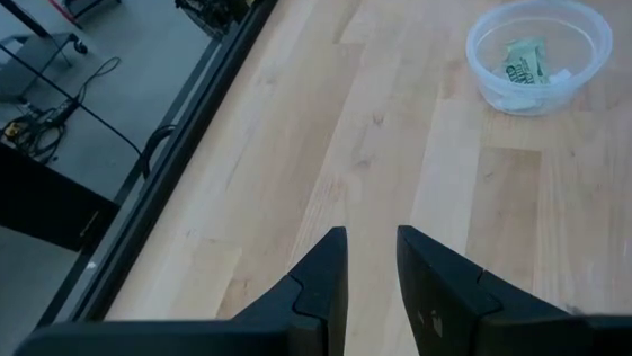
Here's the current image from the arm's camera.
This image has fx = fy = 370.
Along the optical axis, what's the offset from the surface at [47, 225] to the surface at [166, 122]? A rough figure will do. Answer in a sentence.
It's 49 cm farther away.
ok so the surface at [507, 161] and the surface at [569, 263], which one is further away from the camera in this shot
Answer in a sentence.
The surface at [507, 161] is further away.
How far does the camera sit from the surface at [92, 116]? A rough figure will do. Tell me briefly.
224 cm or so.
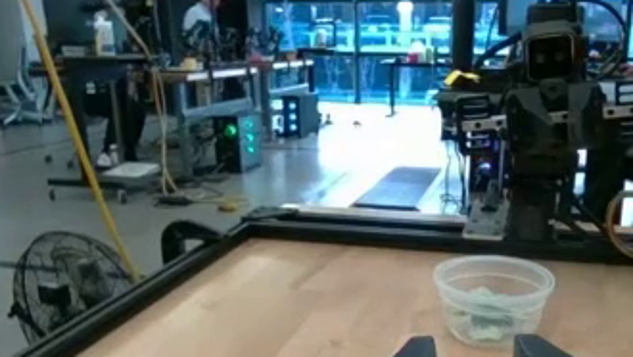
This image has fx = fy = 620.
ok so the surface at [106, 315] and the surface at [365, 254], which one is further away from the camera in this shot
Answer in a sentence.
The surface at [365, 254] is further away.
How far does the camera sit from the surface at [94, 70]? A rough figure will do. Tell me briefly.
510 cm or so.
